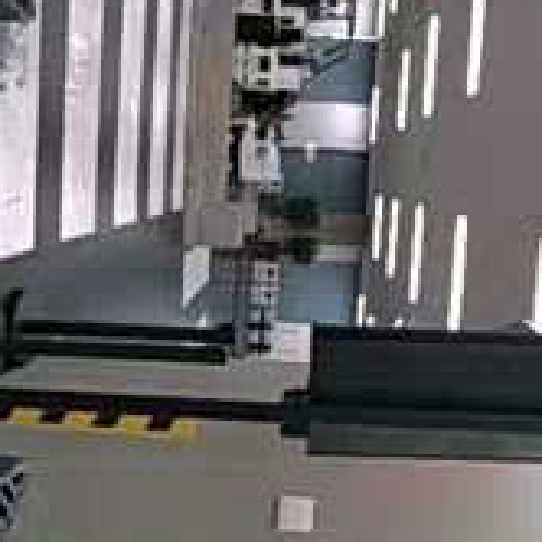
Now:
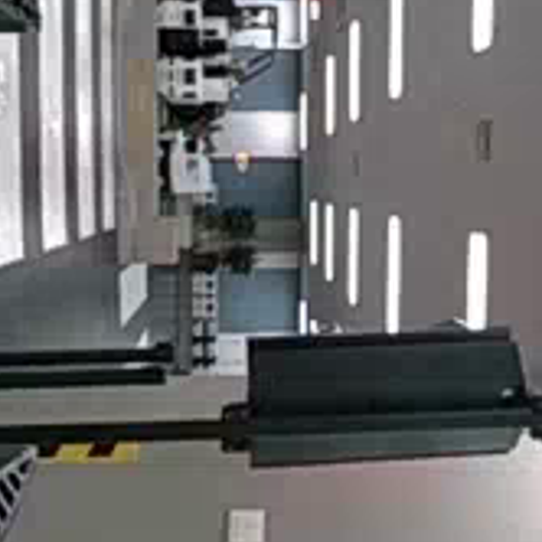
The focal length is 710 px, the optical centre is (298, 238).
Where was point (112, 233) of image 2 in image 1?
[179, 214]
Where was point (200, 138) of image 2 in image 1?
[271, 126]
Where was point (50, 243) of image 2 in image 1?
[120, 219]
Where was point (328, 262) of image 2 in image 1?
[390, 258]
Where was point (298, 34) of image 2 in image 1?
[375, 26]
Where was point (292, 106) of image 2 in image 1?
[364, 98]
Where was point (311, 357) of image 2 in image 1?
[376, 348]
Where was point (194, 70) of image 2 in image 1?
[269, 57]
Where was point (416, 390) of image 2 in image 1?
[481, 390]
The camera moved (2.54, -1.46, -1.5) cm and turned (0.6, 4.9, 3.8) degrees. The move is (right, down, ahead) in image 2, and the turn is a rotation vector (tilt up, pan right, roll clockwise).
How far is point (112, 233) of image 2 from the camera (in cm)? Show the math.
Match in image 1: (179, 214)
Lens distortion: small
Corrected for the turn = (179, 214) rotated by (-0.6, -4.9, -3.8) degrees = (114, 231)
Parallax in x = 114 - 112 = 2 px, too small to triangulate
Depth ~ 566.3 cm
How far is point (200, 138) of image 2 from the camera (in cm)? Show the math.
Match in image 1: (271, 126)
Lens distortion: small
Corrected for the turn = (271, 126) rotated by (-0.6, -4.9, -3.8) degrees = (203, 137)
Parallax in x = 203 - 200 = 3 px, too small to triangulate
Depth ~ 714.8 cm
